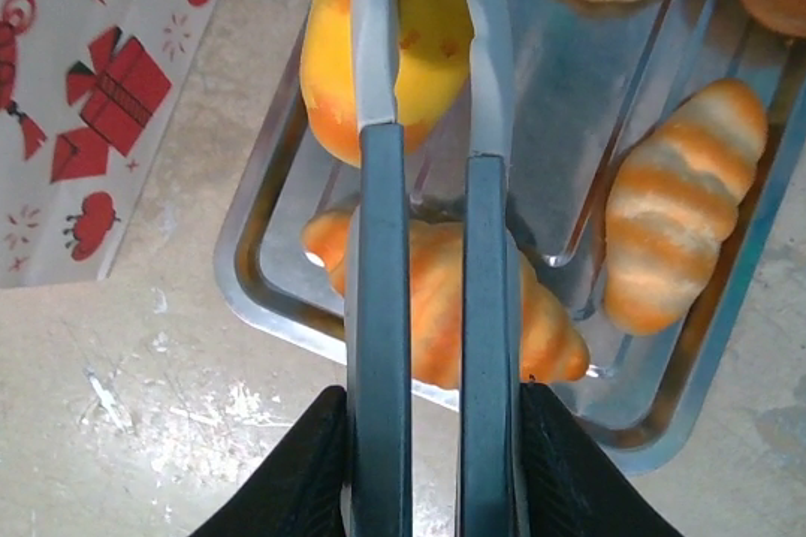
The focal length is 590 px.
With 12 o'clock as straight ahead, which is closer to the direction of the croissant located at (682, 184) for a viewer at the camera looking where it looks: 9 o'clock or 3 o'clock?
3 o'clock
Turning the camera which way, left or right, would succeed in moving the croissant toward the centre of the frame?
Right
